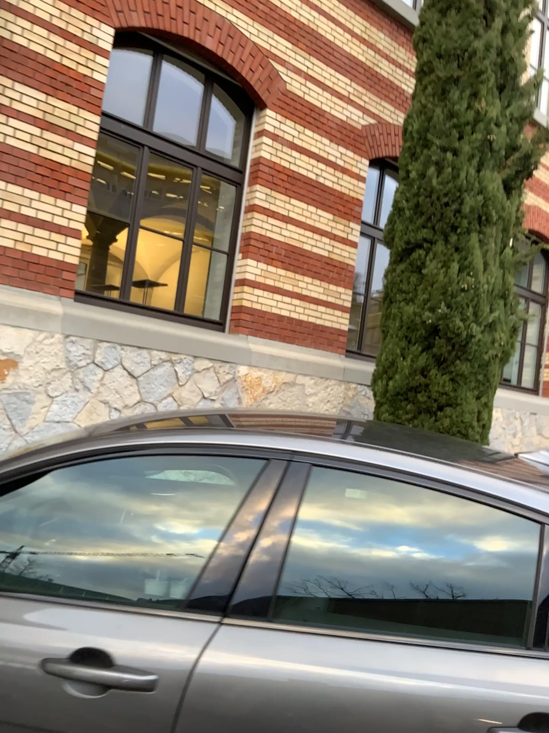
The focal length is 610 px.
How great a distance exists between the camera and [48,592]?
4.64 feet

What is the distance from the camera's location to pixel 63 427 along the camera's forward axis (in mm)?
4848

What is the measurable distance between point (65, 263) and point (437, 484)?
13.9 feet

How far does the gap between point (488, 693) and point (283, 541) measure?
522 millimetres

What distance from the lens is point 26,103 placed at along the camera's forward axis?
4.76m

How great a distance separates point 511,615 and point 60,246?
449 cm

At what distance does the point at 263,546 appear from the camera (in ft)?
4.68

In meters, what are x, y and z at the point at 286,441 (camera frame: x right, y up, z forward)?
(0.03, -0.21, 1.54)

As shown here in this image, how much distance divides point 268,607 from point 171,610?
22 cm

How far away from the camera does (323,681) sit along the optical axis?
1.25m

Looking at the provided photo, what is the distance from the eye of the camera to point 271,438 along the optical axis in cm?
156

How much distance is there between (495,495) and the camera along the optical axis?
1.47 m

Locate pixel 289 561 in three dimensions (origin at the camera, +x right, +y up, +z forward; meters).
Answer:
(0.04, -0.46, 1.41)

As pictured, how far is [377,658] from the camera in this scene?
1.26 meters

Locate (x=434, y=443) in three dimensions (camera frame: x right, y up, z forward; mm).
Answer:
(434, -229, 1651)

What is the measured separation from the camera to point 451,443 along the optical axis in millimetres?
1664

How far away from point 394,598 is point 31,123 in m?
4.71

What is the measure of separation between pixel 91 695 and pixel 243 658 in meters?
0.33
